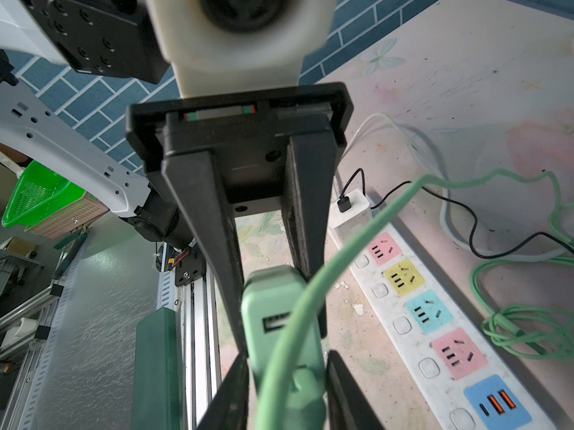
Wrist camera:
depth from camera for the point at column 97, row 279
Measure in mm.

624

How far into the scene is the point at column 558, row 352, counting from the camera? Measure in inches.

8.3

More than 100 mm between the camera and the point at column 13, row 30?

Yes

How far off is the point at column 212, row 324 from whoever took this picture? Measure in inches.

16.1

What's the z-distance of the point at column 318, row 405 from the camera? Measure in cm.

7.7

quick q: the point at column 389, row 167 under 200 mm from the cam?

No

